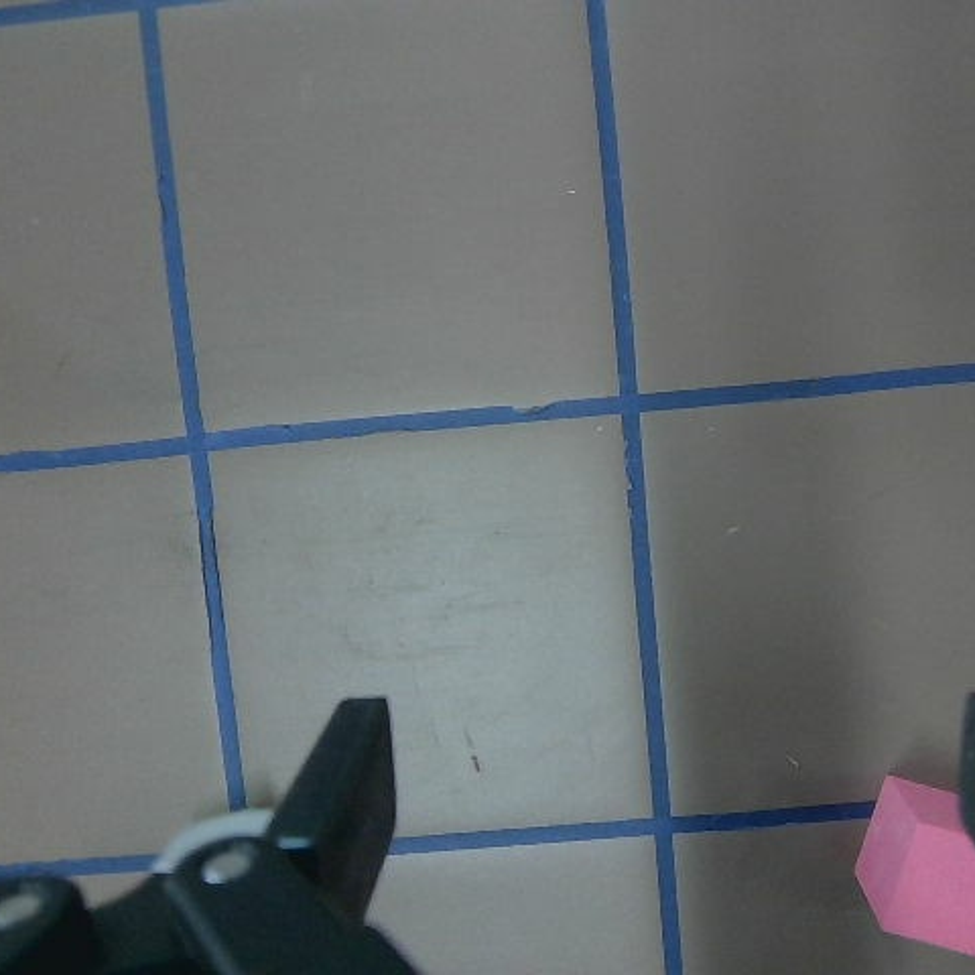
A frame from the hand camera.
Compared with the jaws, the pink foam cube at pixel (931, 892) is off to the right.
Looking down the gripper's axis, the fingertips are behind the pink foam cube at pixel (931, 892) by 276 millimetres.
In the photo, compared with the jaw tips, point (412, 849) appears lower.
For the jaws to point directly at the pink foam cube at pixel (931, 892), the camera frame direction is down.
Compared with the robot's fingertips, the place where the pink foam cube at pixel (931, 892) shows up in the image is lower.
